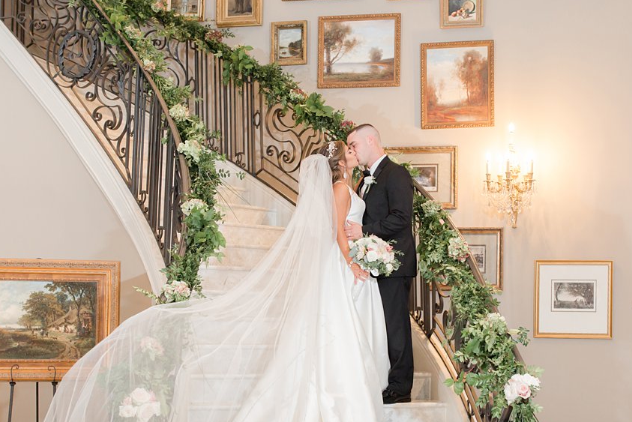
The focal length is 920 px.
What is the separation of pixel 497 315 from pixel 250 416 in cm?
157

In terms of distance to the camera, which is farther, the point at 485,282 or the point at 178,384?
the point at 485,282

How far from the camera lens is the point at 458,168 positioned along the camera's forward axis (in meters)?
8.97

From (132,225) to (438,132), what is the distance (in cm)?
334

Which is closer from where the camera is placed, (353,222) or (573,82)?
(353,222)

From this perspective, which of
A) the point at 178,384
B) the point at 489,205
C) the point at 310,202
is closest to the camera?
the point at 178,384

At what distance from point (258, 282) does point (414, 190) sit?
184 cm

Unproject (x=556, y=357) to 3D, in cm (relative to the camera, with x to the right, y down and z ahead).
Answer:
(226, 138, 868)

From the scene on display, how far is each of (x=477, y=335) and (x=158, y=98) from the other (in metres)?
2.80

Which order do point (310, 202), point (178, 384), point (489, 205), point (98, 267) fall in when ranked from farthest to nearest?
point (489, 205) > point (98, 267) > point (310, 202) > point (178, 384)

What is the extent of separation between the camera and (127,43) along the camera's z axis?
280 inches

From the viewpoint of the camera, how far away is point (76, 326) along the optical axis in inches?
293

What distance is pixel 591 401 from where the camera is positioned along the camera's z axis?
8.56m

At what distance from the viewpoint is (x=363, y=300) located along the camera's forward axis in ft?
19.0

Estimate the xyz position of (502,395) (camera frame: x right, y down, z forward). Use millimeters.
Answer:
(1049, 1039, 5187)

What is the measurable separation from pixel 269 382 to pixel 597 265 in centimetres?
458

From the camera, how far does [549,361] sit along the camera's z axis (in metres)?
8.69

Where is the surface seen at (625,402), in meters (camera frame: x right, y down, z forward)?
(2.85, 1.76, 8.52)

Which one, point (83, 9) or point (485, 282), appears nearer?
point (485, 282)

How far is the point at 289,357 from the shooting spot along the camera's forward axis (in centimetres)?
517

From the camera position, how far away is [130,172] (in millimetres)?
7412

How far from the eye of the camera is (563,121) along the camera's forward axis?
887 centimetres

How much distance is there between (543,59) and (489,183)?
1.31 m
